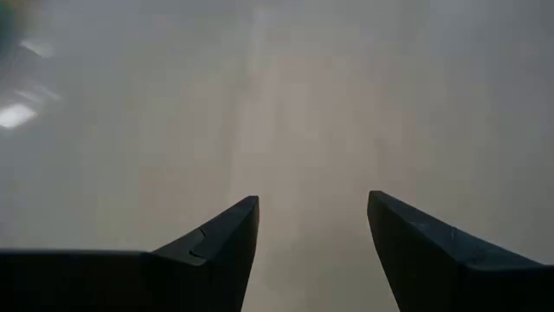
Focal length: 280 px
Next, the distance between the surface at (x=259, y=193) and the surface at (x=531, y=221). Use centimetres. 19.4 cm
The surface at (x=331, y=32) further away than the surface at (x=344, y=284)? yes
I want to know how far the surface at (x=259, y=193) is from the camera. Use centimetres. 22.8 cm
quick q: the surface at (x=531, y=221) farther from cam than the surface at (x=103, y=190)? no
In this picture, how far from the camera is the surface at (x=498, y=20)? Use centimetres. 23.5 cm
How far into the scene is the surface at (x=331, y=120), counting from the camera? Use centimetres. 23.5 cm
Distance between the surface at (x=103, y=190) and the surface at (x=331, y=32) please
Use centimetres. 25.4 cm
